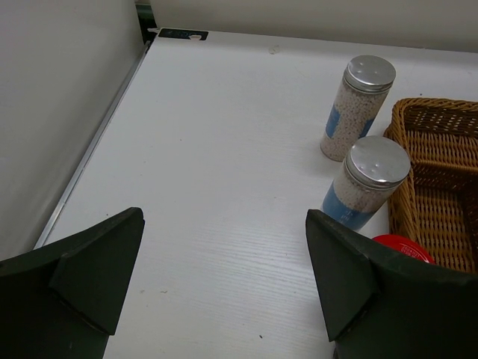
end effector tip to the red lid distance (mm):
181
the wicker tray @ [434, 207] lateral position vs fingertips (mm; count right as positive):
284
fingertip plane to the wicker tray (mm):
149
